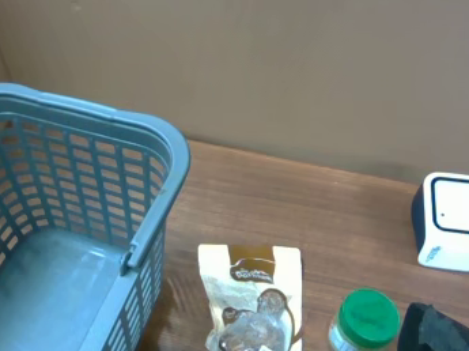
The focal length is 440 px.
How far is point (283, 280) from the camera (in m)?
0.628
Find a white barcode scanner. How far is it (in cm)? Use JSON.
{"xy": [453, 225], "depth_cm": 62.0}
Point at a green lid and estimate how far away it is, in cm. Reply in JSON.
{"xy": [367, 320], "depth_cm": 51.7}
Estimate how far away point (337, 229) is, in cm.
70.2
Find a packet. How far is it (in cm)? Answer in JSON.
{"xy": [250, 274], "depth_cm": 61.5}
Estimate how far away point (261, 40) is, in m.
0.664
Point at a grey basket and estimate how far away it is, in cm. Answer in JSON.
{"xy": [3, 218], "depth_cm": 61.9}
